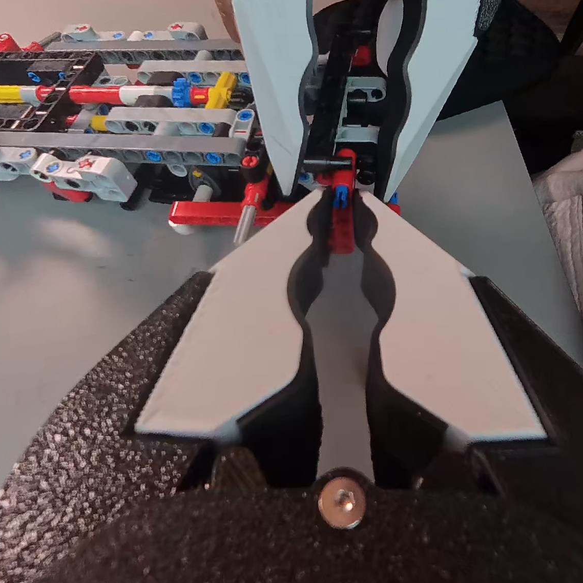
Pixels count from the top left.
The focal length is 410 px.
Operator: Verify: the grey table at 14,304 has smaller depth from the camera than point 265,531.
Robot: no
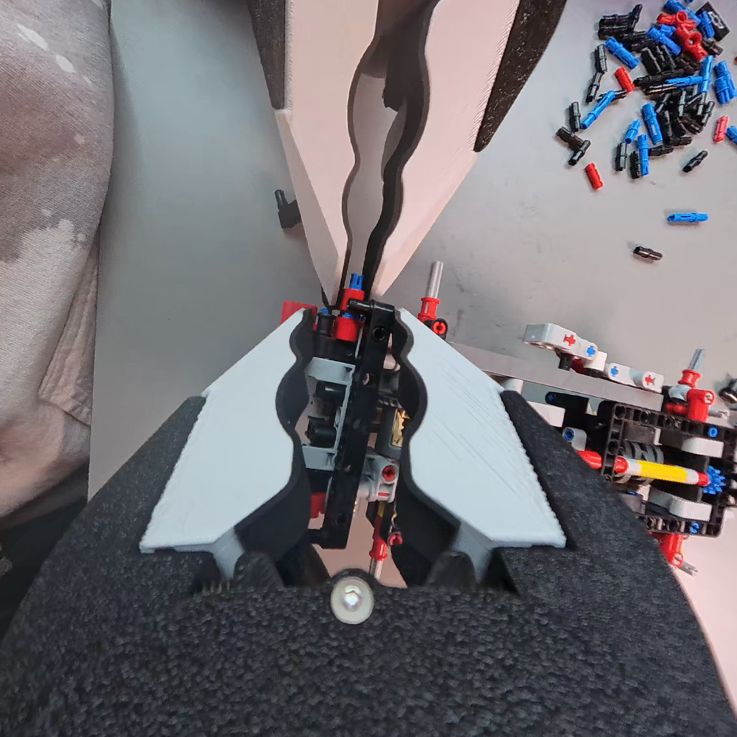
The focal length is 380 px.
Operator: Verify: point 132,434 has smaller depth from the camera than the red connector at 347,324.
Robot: no
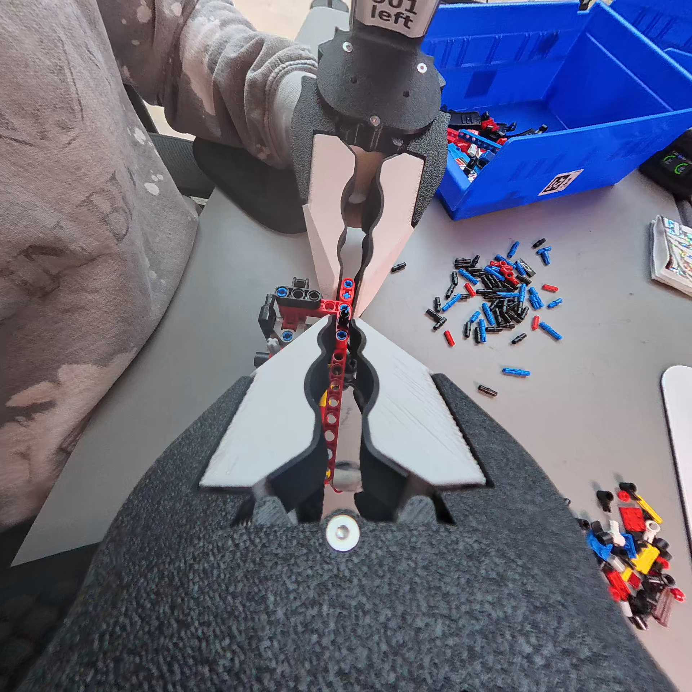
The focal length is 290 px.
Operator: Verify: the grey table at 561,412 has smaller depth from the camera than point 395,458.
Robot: no
